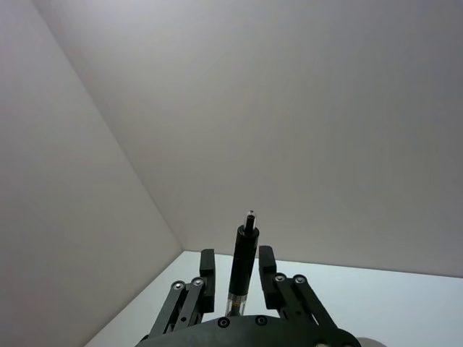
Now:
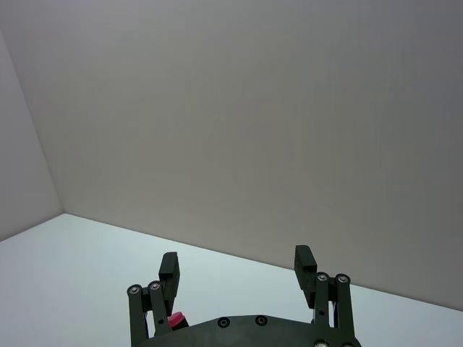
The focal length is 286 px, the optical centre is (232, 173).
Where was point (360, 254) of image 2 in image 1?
[447, 252]
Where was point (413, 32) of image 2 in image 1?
[436, 68]
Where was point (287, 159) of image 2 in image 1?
[356, 184]
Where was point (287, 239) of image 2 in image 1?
[375, 248]
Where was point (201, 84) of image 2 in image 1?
[268, 141]
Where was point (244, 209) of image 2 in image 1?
[330, 229]
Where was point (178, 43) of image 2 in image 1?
[242, 116]
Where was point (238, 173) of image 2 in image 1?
[317, 202]
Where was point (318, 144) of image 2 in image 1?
[379, 168]
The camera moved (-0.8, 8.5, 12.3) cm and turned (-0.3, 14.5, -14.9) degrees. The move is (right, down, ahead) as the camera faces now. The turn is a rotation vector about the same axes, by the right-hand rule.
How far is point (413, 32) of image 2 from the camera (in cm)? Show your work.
In image 1: (436, 68)
Lens distortion: small
With the camera's turn undone = (436, 68) rotated by (0.3, -14.5, 14.9) degrees = (359, 121)
Shift in y = 121 − 32 = 89 px
Pixels from centre = 121 − 173 = -52 px
Depth = (focal length × move down − pixels from centre × move ahead) ÷ shift = (286 × 8.5 − (-52) × 12.3) ÷ 89 = (2431 − (-639.6)) ÷ 89 = 3070.6 ÷ 89 = 34.5 cm
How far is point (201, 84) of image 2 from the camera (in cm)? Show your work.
In image 1: (268, 141)
Lens distortion: small
With the camera's turn undone = (268, 141) rotated by (0.3, -14.5, 14.9) degrees = (203, 141)
Shift in y = 141 − 84 = 57 px
Pixels from centre = 141 − 173 = -32 px
Depth = (focal length × move down − pixels from centre × move ahead) ÷ shift = (286 × 8.5 − (-32) × 12.3) ÷ 57 = (2431 − (-393.6)) ÷ 57 = 2824.6 ÷ 57 = 49.6 cm
